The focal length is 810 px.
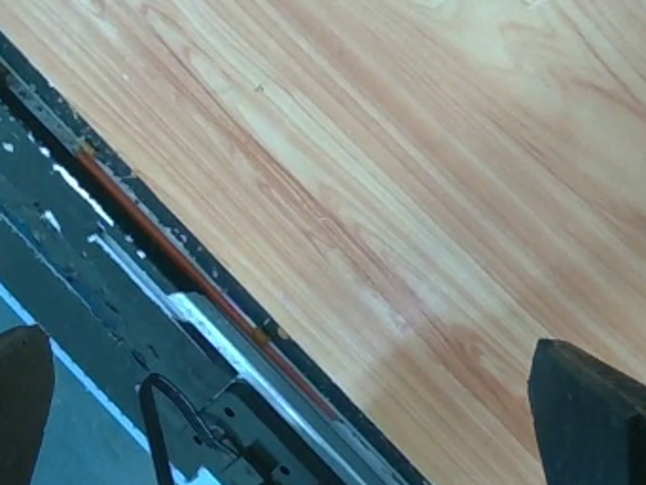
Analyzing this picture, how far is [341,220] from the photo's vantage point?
0.32m

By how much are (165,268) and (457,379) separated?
0.16 meters

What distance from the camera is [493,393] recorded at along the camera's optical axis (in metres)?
0.32

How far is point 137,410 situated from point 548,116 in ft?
1.00

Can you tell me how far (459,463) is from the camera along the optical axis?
1.151ft

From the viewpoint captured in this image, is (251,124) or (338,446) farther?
(338,446)

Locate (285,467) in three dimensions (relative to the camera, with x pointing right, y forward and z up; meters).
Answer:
(-0.019, 0.412, -0.114)

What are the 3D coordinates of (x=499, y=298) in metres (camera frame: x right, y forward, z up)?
(0.065, 0.299, -0.021)

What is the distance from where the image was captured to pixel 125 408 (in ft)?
1.55

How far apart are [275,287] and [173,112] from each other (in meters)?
0.09

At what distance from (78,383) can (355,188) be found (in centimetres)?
26.2

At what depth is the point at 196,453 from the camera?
45.3 centimetres

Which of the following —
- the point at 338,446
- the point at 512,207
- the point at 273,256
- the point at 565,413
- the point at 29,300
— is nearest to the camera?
the point at 565,413

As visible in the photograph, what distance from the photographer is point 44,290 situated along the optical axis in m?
0.46

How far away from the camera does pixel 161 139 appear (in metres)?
0.35

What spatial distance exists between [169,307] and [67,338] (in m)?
0.09

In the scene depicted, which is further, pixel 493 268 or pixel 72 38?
pixel 72 38

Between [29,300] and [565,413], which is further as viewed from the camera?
[29,300]

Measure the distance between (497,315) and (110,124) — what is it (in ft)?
0.63

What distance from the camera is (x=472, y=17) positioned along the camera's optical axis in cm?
25.5

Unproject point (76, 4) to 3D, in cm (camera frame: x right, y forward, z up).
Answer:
(-10.5, 34.4, 10.1)

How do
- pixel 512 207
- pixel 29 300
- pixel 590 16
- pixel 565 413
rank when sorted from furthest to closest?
pixel 29 300
pixel 512 207
pixel 590 16
pixel 565 413

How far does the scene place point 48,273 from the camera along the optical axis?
44.8 cm
